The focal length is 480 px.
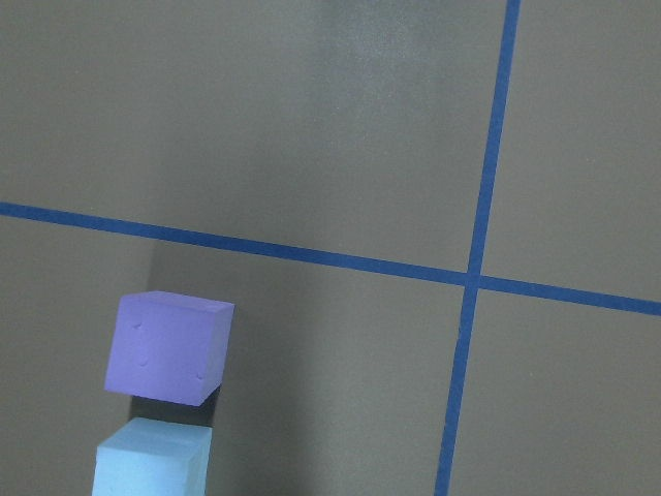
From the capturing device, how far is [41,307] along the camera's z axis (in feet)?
1.19

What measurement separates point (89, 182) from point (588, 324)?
396 mm

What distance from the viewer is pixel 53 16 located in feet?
1.21

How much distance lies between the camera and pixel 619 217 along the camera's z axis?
36.3 centimetres

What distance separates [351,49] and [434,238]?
6.26 inches

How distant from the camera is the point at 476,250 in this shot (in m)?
0.36

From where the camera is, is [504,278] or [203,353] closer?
[203,353]

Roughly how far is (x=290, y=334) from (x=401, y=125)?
0.18 meters

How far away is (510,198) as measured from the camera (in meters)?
0.36

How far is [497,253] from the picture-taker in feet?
1.19

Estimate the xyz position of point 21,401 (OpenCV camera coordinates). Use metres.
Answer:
(-0.235, 0.118, 0.361)

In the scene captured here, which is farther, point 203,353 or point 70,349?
point 70,349

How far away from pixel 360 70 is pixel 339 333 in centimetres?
20.2

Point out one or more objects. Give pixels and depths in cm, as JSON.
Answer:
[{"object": "purple block", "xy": [166, 346], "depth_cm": 30.2}, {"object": "blue block", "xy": [150, 470], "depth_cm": 30.0}]

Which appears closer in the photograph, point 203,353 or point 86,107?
point 203,353

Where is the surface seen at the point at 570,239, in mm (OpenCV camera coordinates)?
(183, -5, 363)

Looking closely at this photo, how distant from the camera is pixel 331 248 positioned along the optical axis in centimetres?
36.3

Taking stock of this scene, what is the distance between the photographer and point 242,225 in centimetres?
36.4
